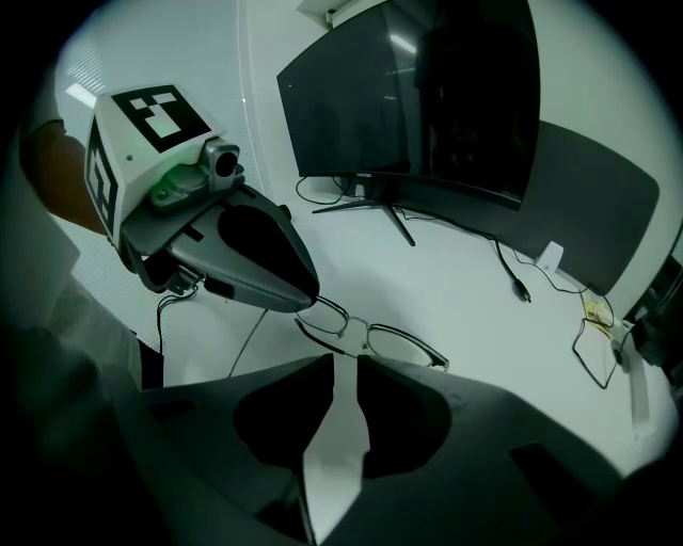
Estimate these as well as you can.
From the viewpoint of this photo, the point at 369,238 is 34 centimetres away.
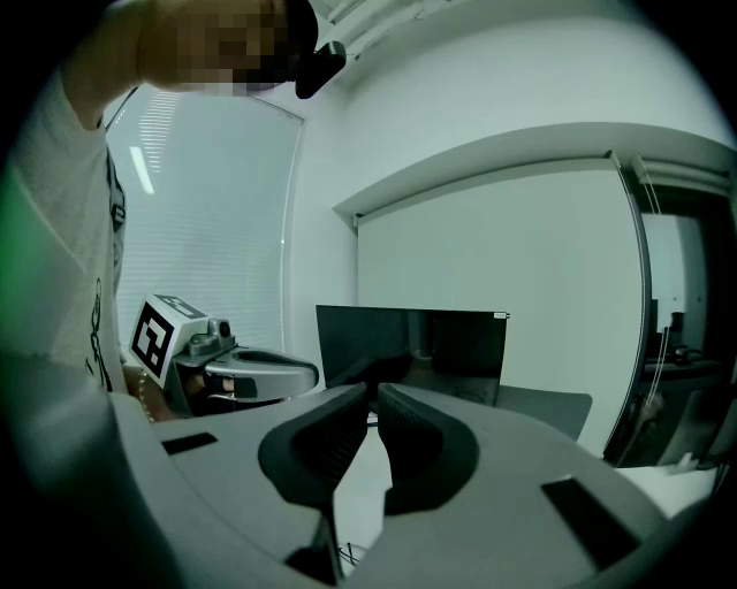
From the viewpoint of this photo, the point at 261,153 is 72 centimetres away.
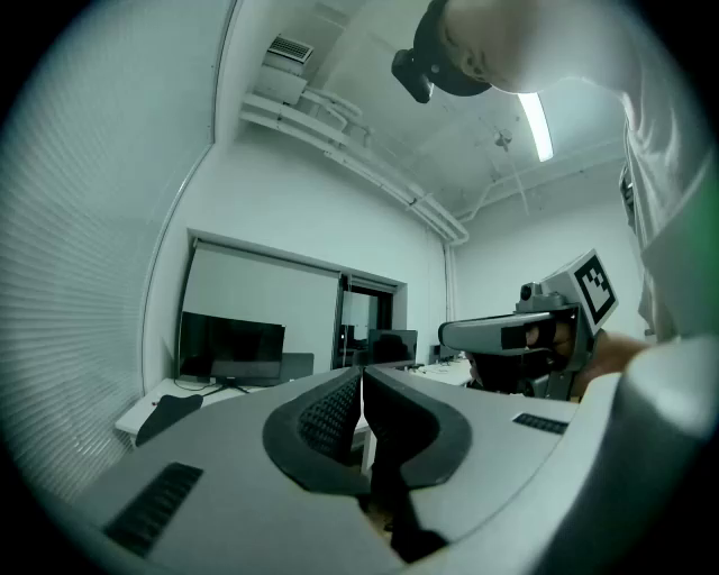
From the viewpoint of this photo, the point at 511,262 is 224 centimetres away.
